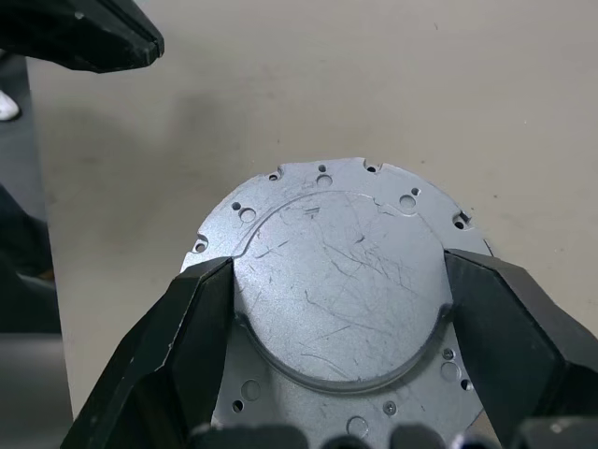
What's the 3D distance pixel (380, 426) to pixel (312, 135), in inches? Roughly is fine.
4 inches

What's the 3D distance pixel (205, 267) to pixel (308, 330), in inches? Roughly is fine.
1 inch

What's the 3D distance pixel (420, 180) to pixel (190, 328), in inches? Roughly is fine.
3 inches

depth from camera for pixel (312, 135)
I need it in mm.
158 millimeters

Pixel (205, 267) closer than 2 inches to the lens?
nope

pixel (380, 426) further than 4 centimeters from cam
yep

